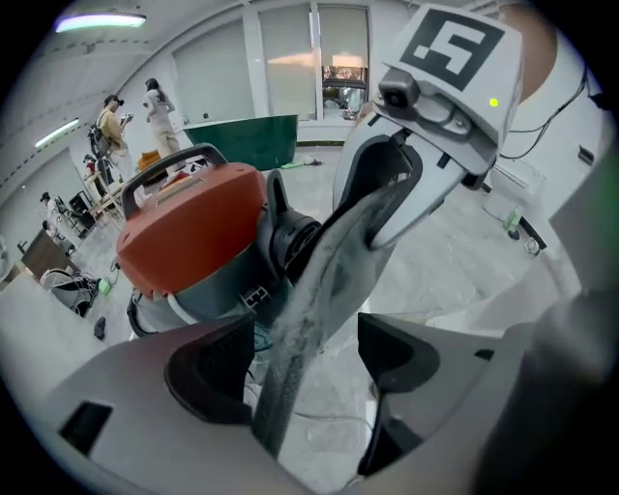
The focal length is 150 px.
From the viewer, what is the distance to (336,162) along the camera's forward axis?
147.8 cm

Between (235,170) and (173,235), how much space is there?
0.273 feet

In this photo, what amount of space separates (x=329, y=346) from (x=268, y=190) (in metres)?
0.442

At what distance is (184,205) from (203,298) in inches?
3.16

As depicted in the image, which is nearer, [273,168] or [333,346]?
[333,346]

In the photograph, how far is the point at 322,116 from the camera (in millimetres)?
1924

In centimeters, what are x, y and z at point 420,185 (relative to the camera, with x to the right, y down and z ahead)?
(9.6, -5.1, 9.9)

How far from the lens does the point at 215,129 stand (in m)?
0.984

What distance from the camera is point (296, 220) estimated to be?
0.409 feet

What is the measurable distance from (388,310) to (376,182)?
0.456m

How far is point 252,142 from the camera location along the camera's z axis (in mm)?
1168

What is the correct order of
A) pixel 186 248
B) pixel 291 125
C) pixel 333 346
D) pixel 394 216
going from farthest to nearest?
pixel 291 125 → pixel 333 346 → pixel 394 216 → pixel 186 248

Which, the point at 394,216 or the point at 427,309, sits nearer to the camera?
the point at 394,216

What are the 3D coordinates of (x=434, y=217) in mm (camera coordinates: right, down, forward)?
(822, -182, 751)

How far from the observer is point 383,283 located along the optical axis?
0.496m

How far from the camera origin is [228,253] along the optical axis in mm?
116

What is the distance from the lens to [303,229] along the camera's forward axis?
118 millimetres

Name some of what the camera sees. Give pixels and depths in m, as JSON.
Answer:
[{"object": "black hose socket", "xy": [289, 238], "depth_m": 0.115}]
